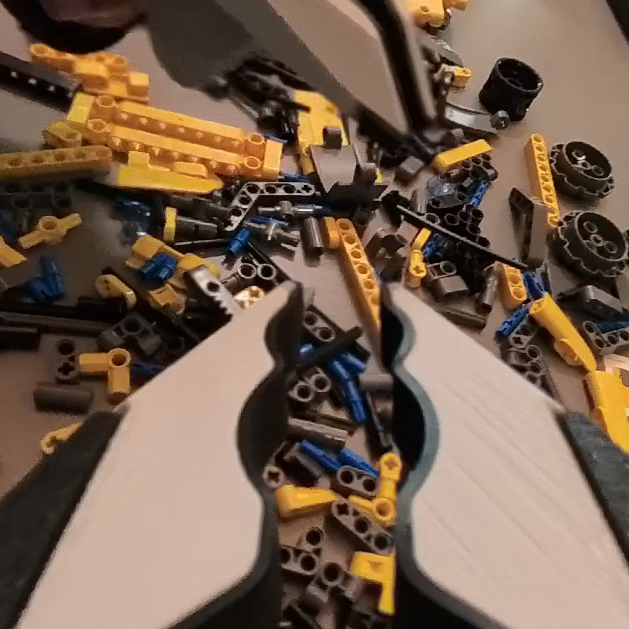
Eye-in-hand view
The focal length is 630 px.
**Question:** What depth would a depth sensor at the camera report for the point at (x=420, y=244) (cm)? A rough figure will do.
**Answer:** The camera is 28 cm from the point at (x=420, y=244).

**Question:** Say the depth of the point at (x=89, y=463). Give it in cm. A rough figure will do.
**Answer:** I'd say 9 cm.

**Question:** Say whether the point at (x=46, y=172) is located less than 20 cm from the camera that shot this.
**Answer:** no

**Question:** I'm wondering how far the point at (x=420, y=244) is from the point at (x=239, y=475). Give it in cm. A rough figure will do.
**Answer:** Close to 21 cm.

**Question:** Check: the point at (x=239, y=475) nearer than 14 cm to camera?
**Answer:** yes

**Question:** Please compute the straight-line distance between the point at (x=46, y=172) and the point at (x=89, y=463). Give it in cm. A rough figure will do.
**Answer:** 20 cm

